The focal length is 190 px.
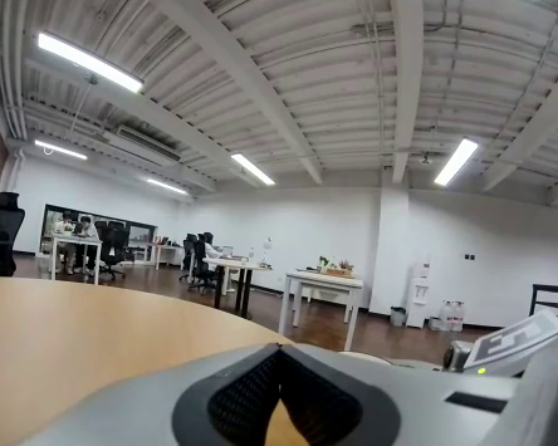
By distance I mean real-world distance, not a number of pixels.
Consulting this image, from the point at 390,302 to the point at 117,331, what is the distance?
3.676 metres

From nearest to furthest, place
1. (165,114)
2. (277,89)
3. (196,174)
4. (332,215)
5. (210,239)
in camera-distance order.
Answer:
(277,89)
(165,114)
(210,239)
(332,215)
(196,174)

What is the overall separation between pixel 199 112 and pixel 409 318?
4.545 meters

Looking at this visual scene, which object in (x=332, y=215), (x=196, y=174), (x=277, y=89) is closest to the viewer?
(x=277, y=89)

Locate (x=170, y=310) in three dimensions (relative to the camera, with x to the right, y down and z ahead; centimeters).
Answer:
(-29.9, 23.4, 43.6)

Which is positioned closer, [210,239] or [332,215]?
[210,239]

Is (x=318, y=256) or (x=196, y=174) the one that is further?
(x=196, y=174)

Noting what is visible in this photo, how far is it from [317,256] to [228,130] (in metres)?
2.755

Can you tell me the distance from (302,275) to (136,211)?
14.191 ft

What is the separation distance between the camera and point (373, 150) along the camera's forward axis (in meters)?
2.922

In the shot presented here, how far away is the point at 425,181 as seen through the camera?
3118mm

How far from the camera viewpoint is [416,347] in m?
1.680

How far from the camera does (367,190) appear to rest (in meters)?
3.572

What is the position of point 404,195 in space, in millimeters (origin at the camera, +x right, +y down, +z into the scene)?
(2285, -565, 3191)

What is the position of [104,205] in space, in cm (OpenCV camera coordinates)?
(-381.1, -53.2, 331.7)

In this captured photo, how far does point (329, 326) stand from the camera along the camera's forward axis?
2.148m

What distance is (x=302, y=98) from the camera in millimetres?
2167

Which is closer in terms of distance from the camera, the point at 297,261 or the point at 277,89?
the point at 277,89

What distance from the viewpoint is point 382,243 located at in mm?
3163

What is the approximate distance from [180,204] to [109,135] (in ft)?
8.561

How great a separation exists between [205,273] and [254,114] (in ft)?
8.250

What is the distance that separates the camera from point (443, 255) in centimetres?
278.3

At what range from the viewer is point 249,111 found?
245.4 centimetres
